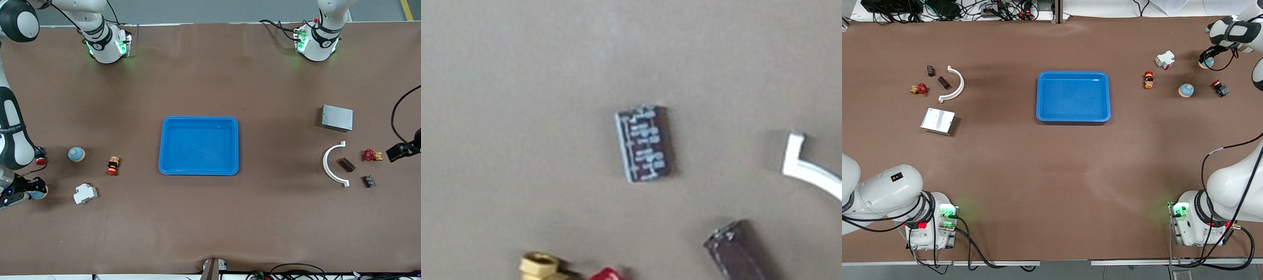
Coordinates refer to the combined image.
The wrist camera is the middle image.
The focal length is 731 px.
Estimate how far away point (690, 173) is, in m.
0.489
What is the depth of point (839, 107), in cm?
47.2
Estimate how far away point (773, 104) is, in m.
0.478
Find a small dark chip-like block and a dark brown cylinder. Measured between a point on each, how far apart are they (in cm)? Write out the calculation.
Small dark chip-like block: at (643, 143), depth ≈ 46.8 cm
Dark brown cylinder: at (747, 275), depth ≈ 45.8 cm
Difference in the image plane ≈ 10.5 cm
Depth difference = 46.8 - 45.8 = 1.0 cm
Straight-line distance = √(difference in the image plane² + depth difference²) = √(10.5² + 1.0²) = 10.5 cm
